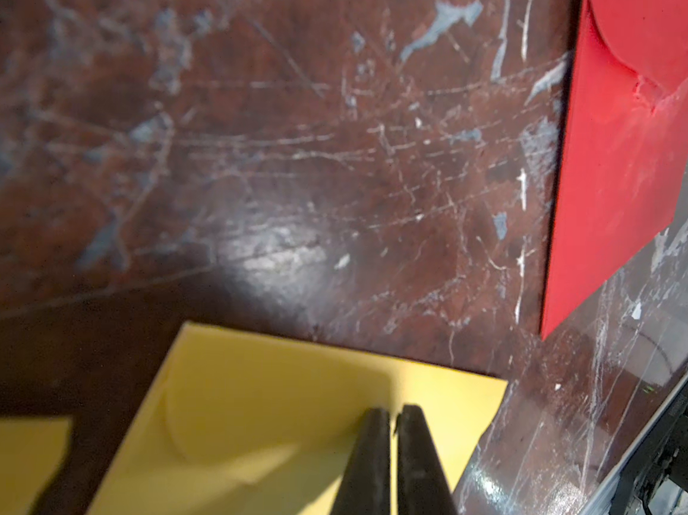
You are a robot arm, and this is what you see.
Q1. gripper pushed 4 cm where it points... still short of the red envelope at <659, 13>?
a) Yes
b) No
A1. a) Yes

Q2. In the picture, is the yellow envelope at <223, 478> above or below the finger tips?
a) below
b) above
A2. a) below

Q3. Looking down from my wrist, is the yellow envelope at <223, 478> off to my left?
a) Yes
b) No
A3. a) Yes

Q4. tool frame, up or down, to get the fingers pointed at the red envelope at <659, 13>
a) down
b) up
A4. b) up

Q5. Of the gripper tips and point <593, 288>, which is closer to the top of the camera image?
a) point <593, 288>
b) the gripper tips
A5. a) point <593, 288>

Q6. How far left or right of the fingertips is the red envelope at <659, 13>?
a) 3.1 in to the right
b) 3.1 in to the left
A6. a) 3.1 in to the right

